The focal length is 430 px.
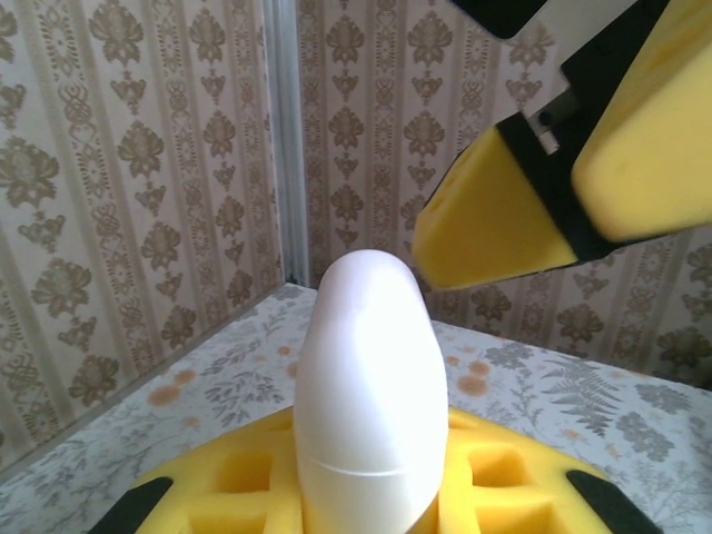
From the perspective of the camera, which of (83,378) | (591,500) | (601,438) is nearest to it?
(591,500)

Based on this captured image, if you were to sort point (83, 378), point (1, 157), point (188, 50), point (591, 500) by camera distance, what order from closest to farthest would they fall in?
1. point (591, 500)
2. point (1, 157)
3. point (83, 378)
4. point (188, 50)

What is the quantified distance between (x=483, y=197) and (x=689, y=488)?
49.2cm

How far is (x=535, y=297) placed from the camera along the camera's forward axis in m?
0.70

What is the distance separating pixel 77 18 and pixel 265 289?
1.702 feet

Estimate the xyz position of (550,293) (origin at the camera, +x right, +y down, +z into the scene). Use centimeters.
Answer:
(30.4, 4.1, 68.9)

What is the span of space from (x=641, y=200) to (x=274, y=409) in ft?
1.76

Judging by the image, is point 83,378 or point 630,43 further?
point 83,378

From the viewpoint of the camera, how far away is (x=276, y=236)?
2.807 ft

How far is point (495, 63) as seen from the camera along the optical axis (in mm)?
602

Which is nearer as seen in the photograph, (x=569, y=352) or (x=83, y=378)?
(x=83, y=378)

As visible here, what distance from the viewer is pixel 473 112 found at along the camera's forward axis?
2.102 feet

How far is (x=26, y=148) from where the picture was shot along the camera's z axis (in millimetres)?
445

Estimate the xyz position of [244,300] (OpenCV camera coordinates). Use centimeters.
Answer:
(-21.5, 6.2, 80.6)

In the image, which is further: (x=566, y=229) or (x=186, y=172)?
(x=186, y=172)

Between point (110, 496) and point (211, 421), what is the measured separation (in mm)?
126

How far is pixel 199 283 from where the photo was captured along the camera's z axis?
0.70 metres

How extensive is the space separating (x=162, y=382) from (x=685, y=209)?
0.64 m

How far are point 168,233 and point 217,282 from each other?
0.14m

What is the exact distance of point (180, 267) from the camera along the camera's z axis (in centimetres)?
65.7

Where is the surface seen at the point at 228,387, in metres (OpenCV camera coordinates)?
(-0.177, 0.162, 0.583)

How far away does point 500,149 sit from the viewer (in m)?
0.15

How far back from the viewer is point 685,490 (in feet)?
1.46
